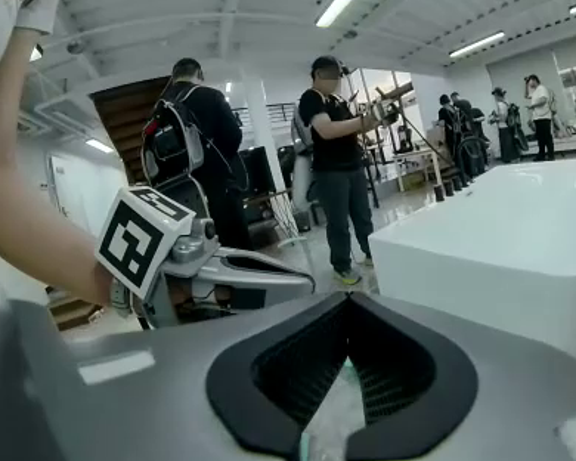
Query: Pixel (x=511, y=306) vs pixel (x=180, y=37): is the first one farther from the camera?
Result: no
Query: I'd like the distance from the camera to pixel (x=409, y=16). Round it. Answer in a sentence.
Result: The depth of pixel (x=409, y=16) is 1.97 meters.
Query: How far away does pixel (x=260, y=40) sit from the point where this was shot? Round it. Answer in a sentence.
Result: The camera depth at pixel (x=260, y=40) is 2.53 meters.
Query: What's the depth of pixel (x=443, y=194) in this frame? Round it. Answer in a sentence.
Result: Pixel (x=443, y=194) is at a depth of 0.95 meters.
